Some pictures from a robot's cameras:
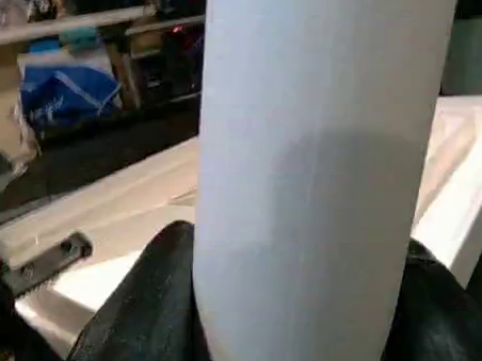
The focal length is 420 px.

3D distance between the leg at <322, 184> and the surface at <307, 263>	1.3 centimetres.
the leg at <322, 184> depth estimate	6.1 centimetres.
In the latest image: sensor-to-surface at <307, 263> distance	6.4 centimetres.
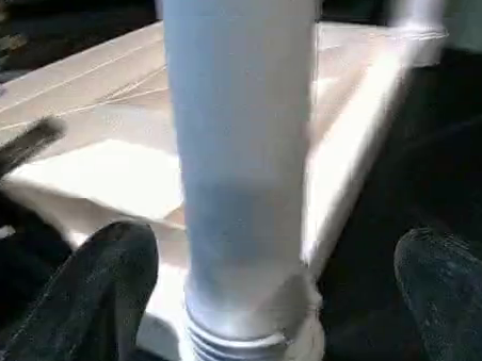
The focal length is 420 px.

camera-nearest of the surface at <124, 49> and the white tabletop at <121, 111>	The white tabletop at <121, 111>.
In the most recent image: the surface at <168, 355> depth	20.2 centimetres.
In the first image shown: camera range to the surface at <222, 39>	6.4 centimetres.
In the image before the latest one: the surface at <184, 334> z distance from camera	7.2 centimetres.
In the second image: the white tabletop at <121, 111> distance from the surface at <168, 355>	27.3 centimetres.
